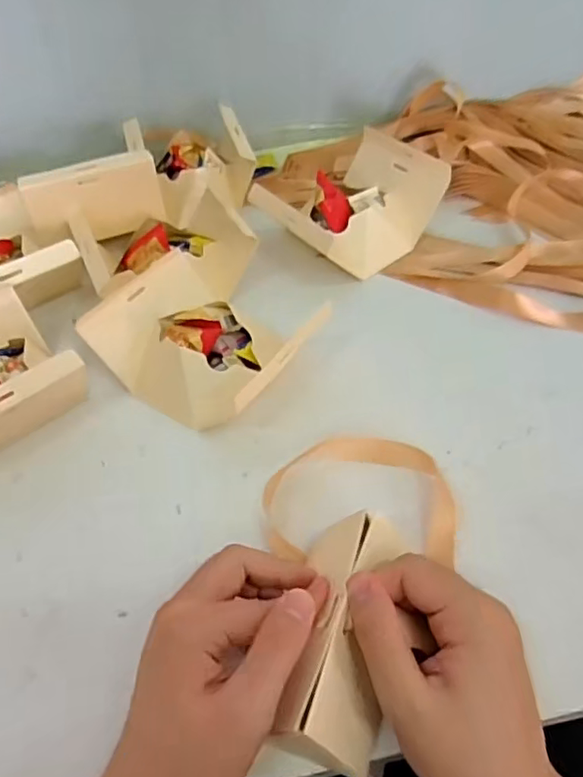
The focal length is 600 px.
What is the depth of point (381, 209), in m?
0.59
